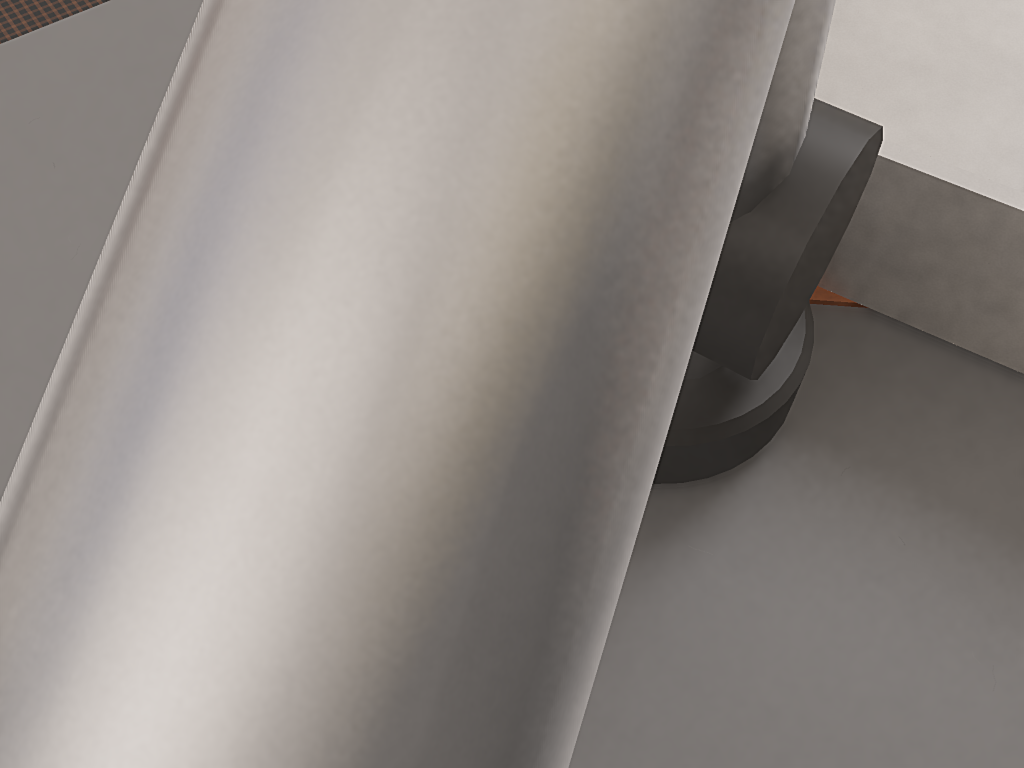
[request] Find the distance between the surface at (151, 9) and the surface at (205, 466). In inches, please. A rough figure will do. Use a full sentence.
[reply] A straight line from the surface at (151, 9) to the surface at (205, 466) would be 20 inches long.
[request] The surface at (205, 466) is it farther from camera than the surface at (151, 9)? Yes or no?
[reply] No
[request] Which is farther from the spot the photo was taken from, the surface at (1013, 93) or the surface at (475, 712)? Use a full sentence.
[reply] Depth comparison of the surface at (1013, 93) and the surface at (475, 712): the farther is the surface at (1013, 93).
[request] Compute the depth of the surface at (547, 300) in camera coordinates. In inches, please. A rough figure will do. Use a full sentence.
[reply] From where the picture was taken, the surface at (547, 300) is about 4 inches away.
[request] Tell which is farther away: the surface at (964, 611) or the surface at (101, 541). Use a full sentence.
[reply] Depth comparison of the surface at (964, 611) and the surface at (101, 541): the farther is the surface at (964, 611).
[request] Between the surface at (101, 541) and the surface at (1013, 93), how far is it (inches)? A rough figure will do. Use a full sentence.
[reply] Taking depth into account, the surface at (1013, 93) and the surface at (101, 541) are 20 inches apart.
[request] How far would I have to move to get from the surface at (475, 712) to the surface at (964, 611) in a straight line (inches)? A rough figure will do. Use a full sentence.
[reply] The distance from the surface at (475, 712) to the surface at (964, 611) is 13 inches.
